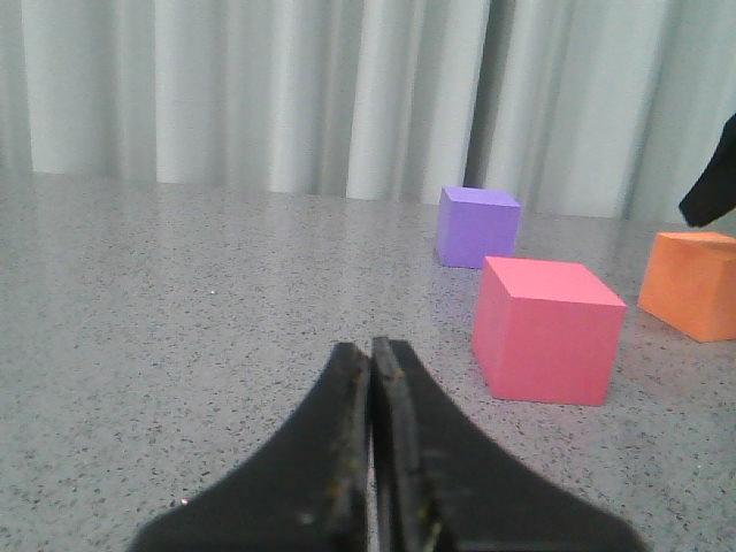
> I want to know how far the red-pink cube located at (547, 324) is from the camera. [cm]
29.0cm
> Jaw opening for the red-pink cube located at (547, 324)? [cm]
8.1cm
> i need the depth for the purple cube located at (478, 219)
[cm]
48.3cm
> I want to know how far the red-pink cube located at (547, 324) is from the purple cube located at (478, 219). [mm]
204mm
